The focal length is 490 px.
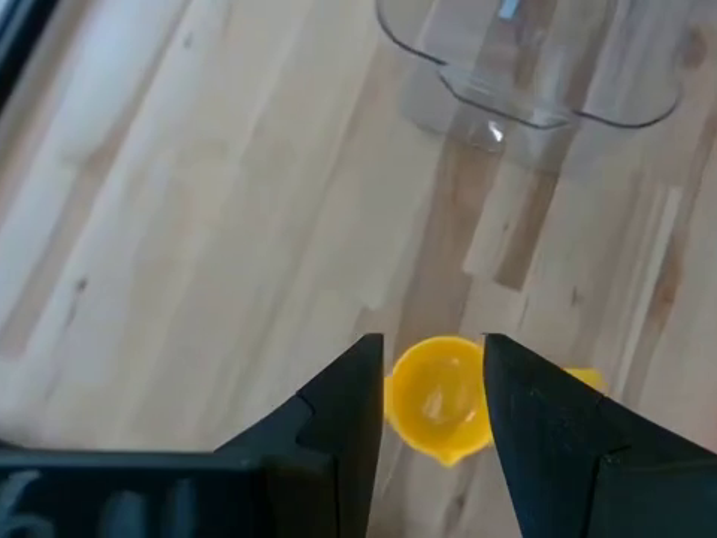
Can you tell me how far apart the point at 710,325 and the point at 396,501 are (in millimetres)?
249

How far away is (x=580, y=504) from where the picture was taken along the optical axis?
0.062 m

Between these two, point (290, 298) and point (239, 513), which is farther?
point (290, 298)

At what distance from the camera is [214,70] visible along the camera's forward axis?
0.376 m

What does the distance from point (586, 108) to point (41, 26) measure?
1.376 ft

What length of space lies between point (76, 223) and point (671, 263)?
16.89 inches

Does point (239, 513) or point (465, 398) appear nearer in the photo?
point (239, 513)

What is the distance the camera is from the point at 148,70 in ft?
1.246

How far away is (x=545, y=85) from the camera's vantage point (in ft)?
1.157

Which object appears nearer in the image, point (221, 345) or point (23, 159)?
point (221, 345)

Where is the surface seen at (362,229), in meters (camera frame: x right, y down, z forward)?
(0.003, -0.028, 0.349)

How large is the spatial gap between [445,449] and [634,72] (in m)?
0.306

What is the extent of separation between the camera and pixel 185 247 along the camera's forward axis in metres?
0.357

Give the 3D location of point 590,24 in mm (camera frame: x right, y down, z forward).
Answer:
(178, -187, 357)

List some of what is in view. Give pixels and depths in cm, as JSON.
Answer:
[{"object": "yellow cup", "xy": [438, 395], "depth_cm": 31.8}]

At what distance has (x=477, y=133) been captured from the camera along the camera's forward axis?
1.154ft

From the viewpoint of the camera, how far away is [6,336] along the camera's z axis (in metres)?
0.358

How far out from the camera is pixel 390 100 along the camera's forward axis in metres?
0.361
